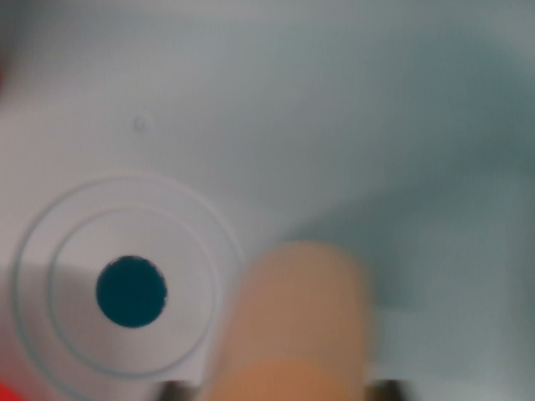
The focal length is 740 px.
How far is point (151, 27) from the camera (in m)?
0.179
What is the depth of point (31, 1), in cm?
17.9
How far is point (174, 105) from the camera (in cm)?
18.1
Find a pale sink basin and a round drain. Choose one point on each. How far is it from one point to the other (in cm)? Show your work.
Pale sink basin: pixel (377, 73), depth ≈ 17.8 cm
Round drain: pixel (131, 293), depth ≈ 18.6 cm
Difference across the image ≈ 8.1 cm
Depth difference = 18.6 − 17.8 = 0.8 cm
Straight-line distance = √(difference across the image² + depth difference²) = √(8.1² + 0.8²) = 8.1 cm
